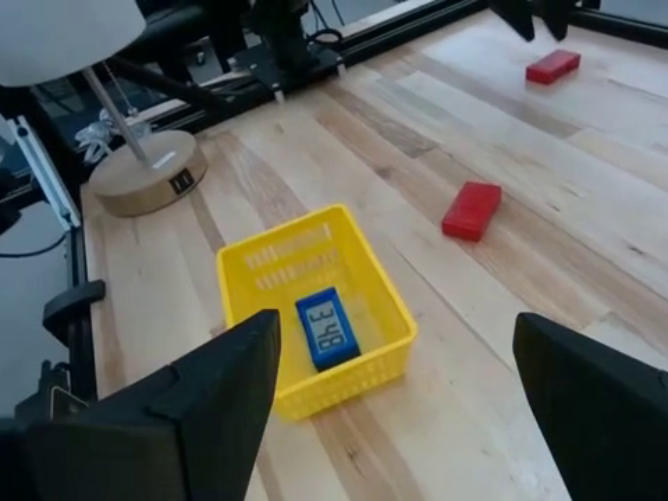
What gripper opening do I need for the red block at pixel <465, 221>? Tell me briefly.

To fit around the red block at pixel <465, 221>, the fingers should spread 3.6 centimeters.

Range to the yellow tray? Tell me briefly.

The yellow tray has a depth from the camera of 38.9 centimeters.

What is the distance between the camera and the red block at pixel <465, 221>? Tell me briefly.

Looking through the camera, the red block at pixel <465, 221> is about 39.4 centimeters away.

